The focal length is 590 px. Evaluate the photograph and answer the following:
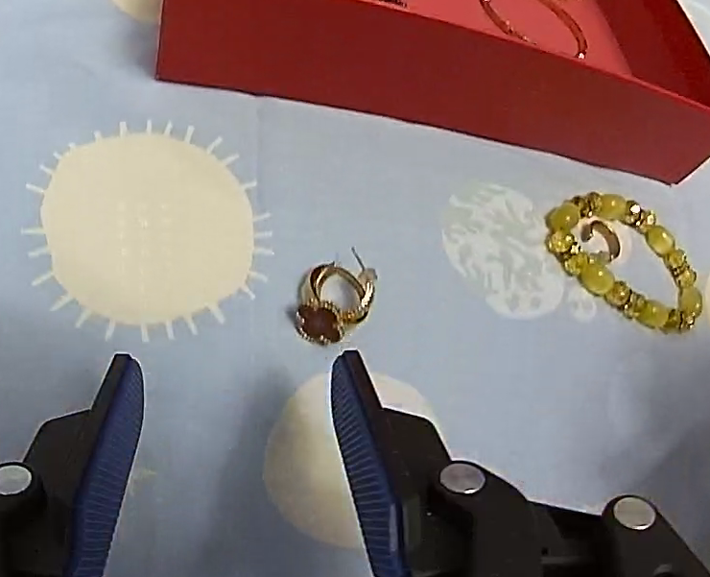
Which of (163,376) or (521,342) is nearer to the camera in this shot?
(163,376)

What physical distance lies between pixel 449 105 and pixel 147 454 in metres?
0.148

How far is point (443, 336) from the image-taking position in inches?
6.99

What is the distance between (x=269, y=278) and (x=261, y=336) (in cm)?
1.7

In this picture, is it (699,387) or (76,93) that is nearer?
(76,93)

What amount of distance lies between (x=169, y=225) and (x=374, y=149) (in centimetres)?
7.6

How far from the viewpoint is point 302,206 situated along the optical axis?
177 millimetres

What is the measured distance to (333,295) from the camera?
0.557ft

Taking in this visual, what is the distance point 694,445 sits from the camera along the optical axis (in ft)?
0.656

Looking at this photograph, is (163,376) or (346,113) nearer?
(163,376)

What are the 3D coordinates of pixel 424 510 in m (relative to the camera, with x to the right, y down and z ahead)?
(0.011, 0.033, 0.083)

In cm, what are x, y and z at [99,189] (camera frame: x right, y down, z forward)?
(-7.2, -2.7, 15.5)

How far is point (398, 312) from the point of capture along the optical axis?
17.5cm

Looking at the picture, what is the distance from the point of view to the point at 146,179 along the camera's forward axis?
0.530 feet

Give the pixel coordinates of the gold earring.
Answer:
(334, 304)

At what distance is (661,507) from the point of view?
0.184 meters

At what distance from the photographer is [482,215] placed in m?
0.202

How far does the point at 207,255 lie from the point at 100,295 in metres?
0.032
